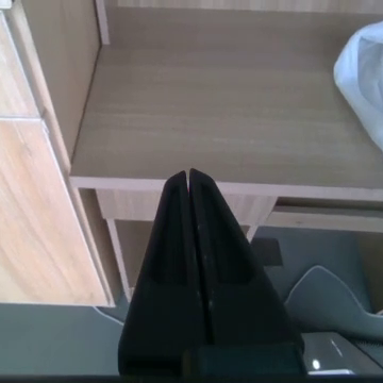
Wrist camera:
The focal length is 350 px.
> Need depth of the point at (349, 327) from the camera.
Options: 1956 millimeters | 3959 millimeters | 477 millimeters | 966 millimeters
966 millimeters
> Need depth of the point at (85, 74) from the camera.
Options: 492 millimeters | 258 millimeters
492 millimeters
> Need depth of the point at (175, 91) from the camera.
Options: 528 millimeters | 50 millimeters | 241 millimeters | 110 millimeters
528 millimeters
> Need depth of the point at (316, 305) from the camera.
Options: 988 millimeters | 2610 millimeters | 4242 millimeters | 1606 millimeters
988 millimeters
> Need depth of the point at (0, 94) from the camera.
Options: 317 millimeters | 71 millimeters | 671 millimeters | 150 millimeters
317 millimeters
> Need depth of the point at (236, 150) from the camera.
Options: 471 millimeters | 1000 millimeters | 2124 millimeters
471 millimeters
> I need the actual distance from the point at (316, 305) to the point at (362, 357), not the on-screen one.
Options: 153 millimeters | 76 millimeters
153 millimeters
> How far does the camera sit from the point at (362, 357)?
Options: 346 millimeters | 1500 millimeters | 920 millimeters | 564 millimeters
920 millimeters
